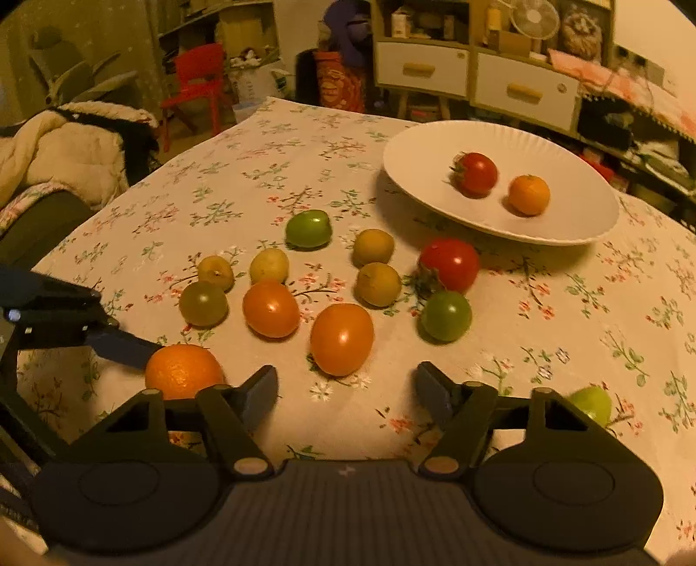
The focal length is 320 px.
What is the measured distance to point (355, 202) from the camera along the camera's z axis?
27.2 centimetres

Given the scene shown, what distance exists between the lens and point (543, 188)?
221 millimetres

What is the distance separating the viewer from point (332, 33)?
41.10 inches

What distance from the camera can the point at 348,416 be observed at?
0.151m

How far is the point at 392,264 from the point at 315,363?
0.289 ft

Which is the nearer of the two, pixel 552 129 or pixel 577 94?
pixel 577 94

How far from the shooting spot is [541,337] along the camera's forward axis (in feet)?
0.545

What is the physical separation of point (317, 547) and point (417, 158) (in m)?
0.292

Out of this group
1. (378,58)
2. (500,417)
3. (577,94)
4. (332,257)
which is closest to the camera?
(500,417)

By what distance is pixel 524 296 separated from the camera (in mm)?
187

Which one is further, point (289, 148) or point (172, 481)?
point (289, 148)

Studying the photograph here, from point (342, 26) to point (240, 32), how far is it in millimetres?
742

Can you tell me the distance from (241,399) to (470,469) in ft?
0.250

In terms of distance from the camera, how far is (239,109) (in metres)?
1.310

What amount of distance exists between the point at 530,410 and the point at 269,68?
1785 mm

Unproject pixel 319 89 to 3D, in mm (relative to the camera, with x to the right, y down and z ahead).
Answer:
(-121, -971, 1300)

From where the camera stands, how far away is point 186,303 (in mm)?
185

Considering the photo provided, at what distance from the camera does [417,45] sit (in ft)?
2.941

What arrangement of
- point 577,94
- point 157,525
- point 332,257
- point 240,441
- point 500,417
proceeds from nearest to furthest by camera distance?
1. point 157,525
2. point 240,441
3. point 500,417
4. point 332,257
5. point 577,94

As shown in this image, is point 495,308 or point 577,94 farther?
point 577,94

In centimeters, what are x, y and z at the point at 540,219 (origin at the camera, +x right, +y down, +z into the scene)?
(16.2, -6.4, 23.0)

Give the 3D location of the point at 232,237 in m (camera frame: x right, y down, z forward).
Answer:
(-0.094, -0.049, 0.255)

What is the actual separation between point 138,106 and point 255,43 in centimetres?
97.9
